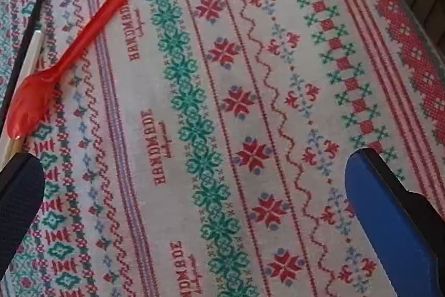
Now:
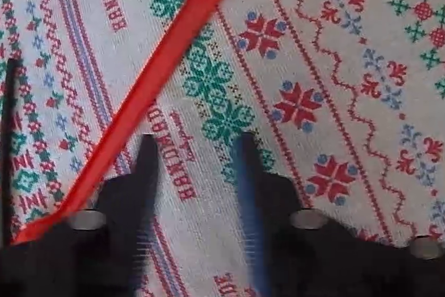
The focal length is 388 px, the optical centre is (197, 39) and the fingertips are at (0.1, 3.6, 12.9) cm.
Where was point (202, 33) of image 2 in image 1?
out of view
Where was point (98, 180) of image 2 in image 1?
[82, 49]
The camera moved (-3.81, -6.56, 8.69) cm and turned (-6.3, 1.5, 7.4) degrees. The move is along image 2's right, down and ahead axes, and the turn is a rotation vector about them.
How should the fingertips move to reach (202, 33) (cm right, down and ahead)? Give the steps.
Same point in image 1: out of view, so can't triangulate
Depth ≈ 14.7 cm
Right of the camera = (x - centre x) × depth / focal length = (202 - 197) × 14.7 / 388 = 0.2 cm
Down from the camera = (y - centre y) × depth / focal length = (33 - 39) × 14.7 / 388 = -0.2 cm
From the fingertips = (right, down, depth) - fingertips = (0.2, -0.2, 14.7) - (0.1, 3.6, 12.9) = (0.1, -3.8, 1.8) cm
Is that point where the fingertips would close? no
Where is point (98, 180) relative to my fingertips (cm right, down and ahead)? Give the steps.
Same point in image 1: (82, 49)
Lens distortion: large, but it has little effect on this depth
Corrected for the turn = (82, 49) rotated by (6.3, -1.5, -7.4) degrees = (70, 22)
Shift in y = 22 - 180 = -158 px
Pixels from centre = 22 - 39 = -17 px
Depth = (focal length × move down - pixels from centre × move ahead) / shift = (388 × (-6.56) - (-17) × 8.69) / (-158) = (-2545.28 - (-147.73)) / (-158) = -2397.55 / (-158) = 15.2 cm
Right of the camera ≈ -4.2 cm
Down from the camera ≈ 5.9 cm
From the fingertips = (right, down, depth) - fingertips = (-4.2, 5.9, 15.2) - (0.1, 3.6, 12.9) = (-4.3, 2.3, 2.3) cm
Is that point where the fingertips would close? no
